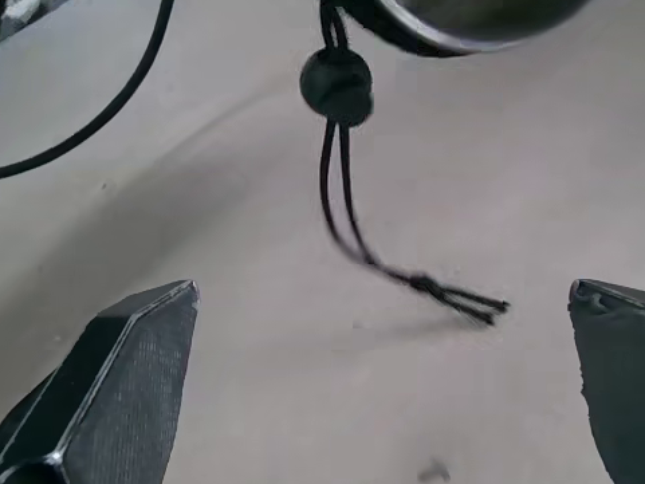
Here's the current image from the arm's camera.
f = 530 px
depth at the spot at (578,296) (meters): 0.097
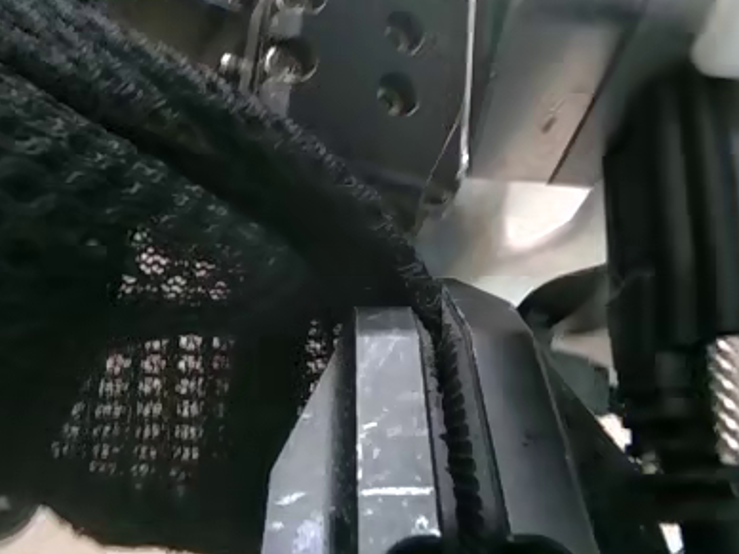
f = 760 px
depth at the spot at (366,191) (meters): 0.092
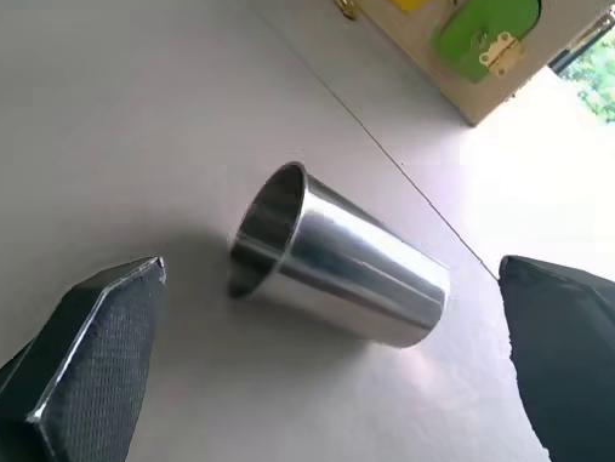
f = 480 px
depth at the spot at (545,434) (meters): 0.085
